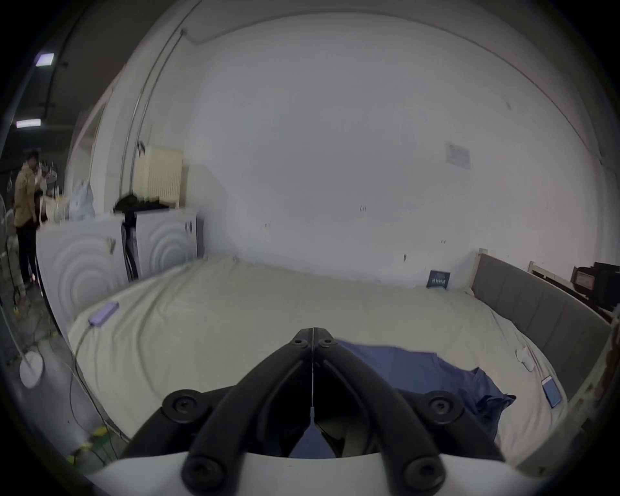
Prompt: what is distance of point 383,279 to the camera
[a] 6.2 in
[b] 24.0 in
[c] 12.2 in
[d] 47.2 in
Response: [d] 47.2 in

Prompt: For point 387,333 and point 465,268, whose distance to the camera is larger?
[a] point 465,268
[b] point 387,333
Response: [a] point 465,268

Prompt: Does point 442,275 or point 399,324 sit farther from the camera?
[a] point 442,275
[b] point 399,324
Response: [a] point 442,275

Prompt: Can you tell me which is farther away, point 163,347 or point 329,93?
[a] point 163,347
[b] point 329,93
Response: [b] point 329,93

